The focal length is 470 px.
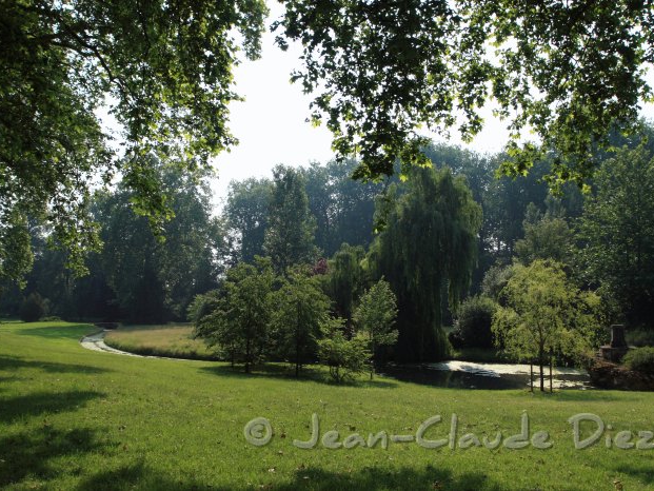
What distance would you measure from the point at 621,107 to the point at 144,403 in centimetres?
1106

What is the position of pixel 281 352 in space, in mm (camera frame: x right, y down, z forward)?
(-2241, 5268, 23110)

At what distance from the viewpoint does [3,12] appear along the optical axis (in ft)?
24.1

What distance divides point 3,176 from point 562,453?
57.5 ft

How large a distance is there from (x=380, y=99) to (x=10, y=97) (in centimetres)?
844

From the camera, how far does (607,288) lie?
3934cm

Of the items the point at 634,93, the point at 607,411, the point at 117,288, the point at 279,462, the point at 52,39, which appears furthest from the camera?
the point at 117,288

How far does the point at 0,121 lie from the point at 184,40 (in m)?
3.73

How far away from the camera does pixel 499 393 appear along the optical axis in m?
19.7

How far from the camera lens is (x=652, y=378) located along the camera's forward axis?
22.4m

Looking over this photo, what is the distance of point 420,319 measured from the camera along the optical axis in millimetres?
30102

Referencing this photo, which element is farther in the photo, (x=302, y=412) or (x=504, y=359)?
(x=504, y=359)

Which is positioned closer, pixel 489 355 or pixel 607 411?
pixel 607 411

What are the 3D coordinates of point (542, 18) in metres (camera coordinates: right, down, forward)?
(4.01, -4.23, 8.90)

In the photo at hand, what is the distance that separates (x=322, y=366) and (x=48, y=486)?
73.2 feet

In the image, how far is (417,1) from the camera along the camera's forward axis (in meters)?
7.46

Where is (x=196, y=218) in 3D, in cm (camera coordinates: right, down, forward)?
(-1937, -397, 6909)

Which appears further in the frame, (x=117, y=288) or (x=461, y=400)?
(x=117, y=288)

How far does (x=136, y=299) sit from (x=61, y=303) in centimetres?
1804

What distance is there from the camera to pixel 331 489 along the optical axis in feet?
18.0

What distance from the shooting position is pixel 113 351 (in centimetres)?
3375

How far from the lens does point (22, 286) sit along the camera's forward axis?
769 inches

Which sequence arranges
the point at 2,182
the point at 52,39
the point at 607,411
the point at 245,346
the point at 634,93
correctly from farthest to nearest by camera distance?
the point at 245,346, the point at 2,182, the point at 607,411, the point at 52,39, the point at 634,93
